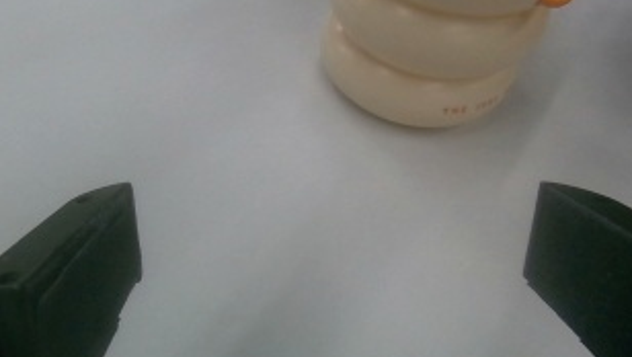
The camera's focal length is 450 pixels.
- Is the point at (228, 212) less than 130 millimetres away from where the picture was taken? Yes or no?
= No
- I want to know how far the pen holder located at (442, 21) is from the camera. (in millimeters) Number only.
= 179
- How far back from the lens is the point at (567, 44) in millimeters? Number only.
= 293
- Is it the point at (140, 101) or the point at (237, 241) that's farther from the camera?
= point at (140, 101)
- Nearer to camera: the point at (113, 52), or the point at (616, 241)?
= point at (616, 241)
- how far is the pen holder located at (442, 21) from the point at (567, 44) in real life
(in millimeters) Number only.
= 161
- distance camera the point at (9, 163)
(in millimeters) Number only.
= 190
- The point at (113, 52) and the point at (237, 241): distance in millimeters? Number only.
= 137
